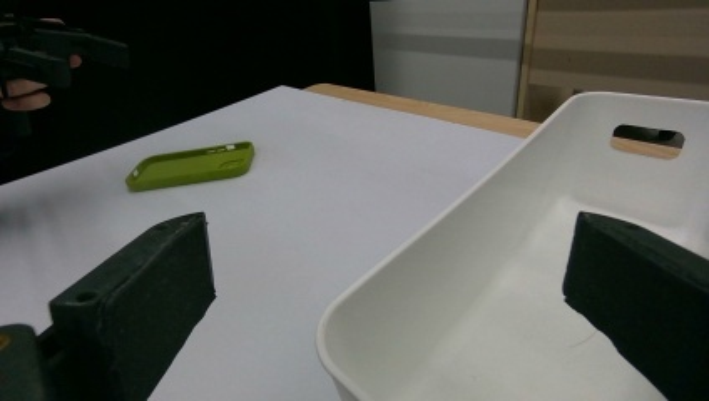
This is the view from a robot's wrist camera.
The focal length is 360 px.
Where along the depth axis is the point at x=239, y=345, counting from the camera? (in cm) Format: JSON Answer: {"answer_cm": 23.6}
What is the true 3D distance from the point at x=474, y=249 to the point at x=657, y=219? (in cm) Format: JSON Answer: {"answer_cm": 17.1}
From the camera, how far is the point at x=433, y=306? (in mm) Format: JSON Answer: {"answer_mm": 193}
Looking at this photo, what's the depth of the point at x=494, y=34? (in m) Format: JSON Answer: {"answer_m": 1.385}
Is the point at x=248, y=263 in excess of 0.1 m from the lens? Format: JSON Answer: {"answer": true}
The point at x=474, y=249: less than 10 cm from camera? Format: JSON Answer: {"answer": false}
